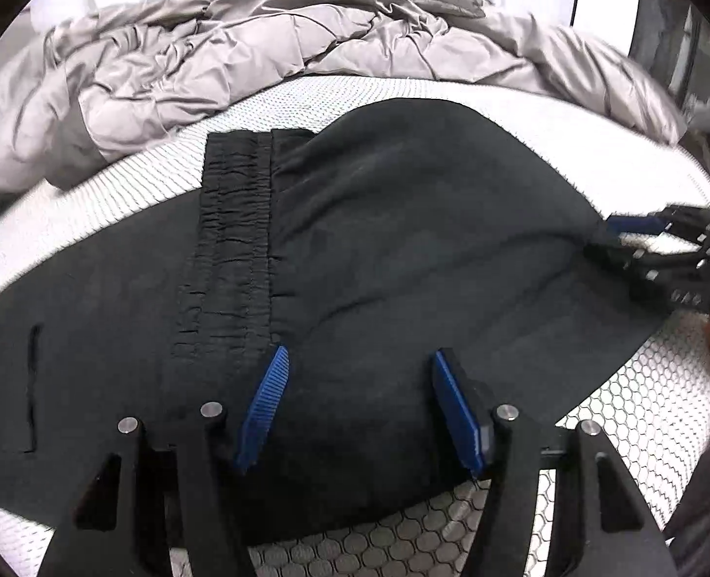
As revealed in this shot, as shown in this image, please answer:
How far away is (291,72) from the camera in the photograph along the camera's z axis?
46.7 centimetres

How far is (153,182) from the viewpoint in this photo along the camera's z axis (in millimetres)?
263

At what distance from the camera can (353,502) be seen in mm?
92

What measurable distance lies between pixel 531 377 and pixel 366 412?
3.08 inches

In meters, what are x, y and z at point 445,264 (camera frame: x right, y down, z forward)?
(0.048, -0.013, 0.156)

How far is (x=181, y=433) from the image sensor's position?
66 mm

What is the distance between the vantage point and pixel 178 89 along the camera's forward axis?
333 millimetres

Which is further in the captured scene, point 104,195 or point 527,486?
point 104,195

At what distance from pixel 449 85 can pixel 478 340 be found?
59.7 centimetres

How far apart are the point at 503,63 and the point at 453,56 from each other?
13.6 cm

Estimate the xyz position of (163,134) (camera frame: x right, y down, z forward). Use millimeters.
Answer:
(-274, -215, 325)

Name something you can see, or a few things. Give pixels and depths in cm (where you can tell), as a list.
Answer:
- white mattress (636, 398)
- pocket slit (31, 383)
- crumpled grey duvet (220, 65): 36.0 cm

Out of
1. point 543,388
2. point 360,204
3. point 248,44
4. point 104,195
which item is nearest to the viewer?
point 543,388

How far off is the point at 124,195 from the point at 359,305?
0.986 ft

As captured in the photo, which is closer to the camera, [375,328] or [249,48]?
[375,328]

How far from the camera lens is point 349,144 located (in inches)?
7.59

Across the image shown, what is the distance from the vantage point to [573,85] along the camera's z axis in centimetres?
49.1

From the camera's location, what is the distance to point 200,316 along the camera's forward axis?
0.136 metres
